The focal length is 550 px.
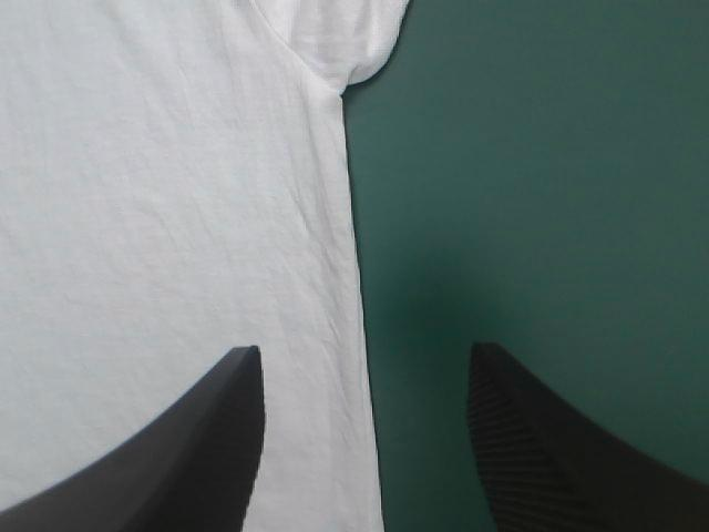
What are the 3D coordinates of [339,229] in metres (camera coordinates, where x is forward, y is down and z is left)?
(0.272, -0.005, 0.007)

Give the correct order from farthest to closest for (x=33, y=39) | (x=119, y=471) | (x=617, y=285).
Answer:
(x=33, y=39)
(x=617, y=285)
(x=119, y=471)

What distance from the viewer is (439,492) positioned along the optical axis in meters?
0.267

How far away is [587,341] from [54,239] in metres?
0.279

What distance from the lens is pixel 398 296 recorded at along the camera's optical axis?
0.900 ft

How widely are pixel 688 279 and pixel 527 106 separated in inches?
4.31

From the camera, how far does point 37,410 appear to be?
294 millimetres

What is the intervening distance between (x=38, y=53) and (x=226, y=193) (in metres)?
0.136

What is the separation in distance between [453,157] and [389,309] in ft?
0.271

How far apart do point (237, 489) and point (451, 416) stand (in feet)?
0.604

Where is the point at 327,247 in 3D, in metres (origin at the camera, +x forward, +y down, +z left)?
(0.275, 0.004, 0.013)

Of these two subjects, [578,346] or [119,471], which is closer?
[119,471]

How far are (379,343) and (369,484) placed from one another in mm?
69

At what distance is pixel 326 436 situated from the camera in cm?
27.4

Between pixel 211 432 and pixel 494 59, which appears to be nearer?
pixel 211 432

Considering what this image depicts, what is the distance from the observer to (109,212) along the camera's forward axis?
11.67 inches

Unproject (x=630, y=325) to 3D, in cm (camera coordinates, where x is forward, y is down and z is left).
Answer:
(25.8, 4.0, -13.0)

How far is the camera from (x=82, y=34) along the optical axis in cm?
30.4

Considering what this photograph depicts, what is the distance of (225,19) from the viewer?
29.4cm

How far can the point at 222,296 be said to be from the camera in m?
0.284

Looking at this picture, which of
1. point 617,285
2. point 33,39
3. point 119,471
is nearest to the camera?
point 119,471

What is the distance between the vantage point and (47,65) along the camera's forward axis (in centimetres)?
30.6
